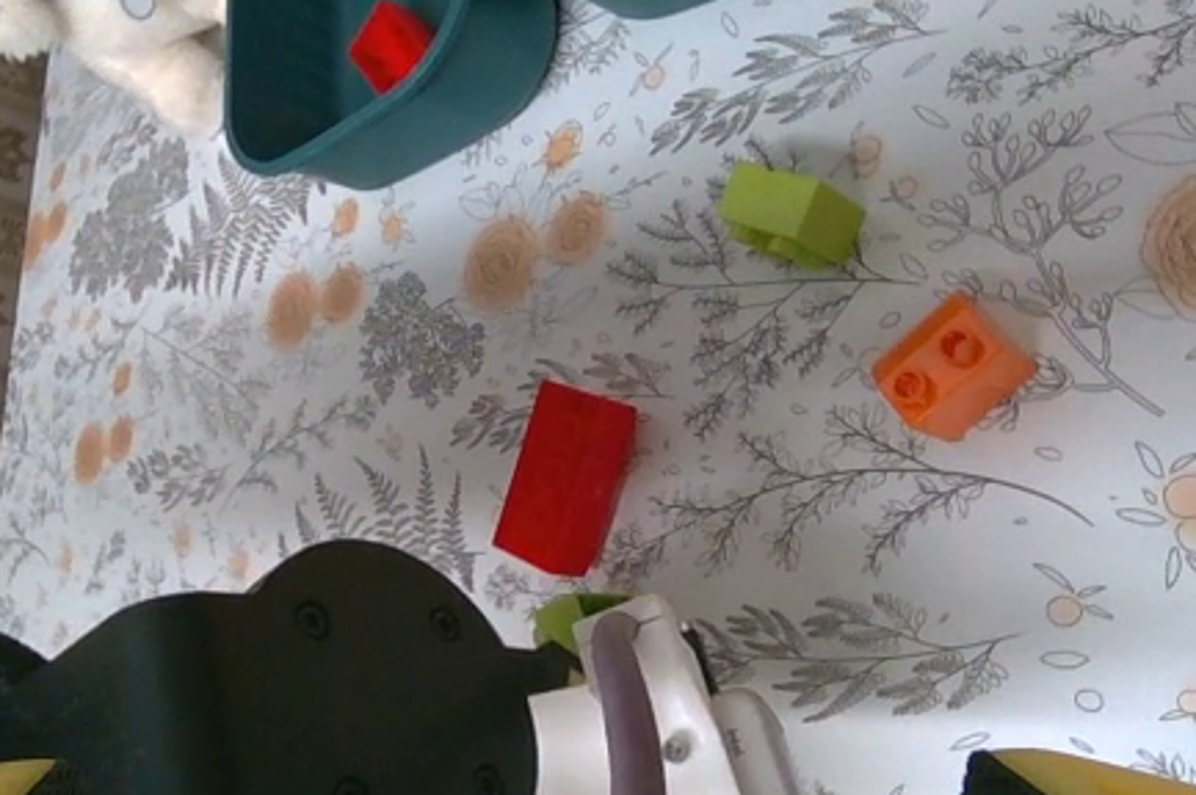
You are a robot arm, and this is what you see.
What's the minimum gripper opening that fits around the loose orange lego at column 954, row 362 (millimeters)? 33 mm
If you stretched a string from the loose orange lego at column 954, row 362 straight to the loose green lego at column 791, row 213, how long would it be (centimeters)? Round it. 7 cm
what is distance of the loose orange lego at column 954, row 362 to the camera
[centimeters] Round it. 28 cm
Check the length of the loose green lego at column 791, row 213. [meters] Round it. 0.04 m
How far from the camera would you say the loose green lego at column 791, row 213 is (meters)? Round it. 0.32 m
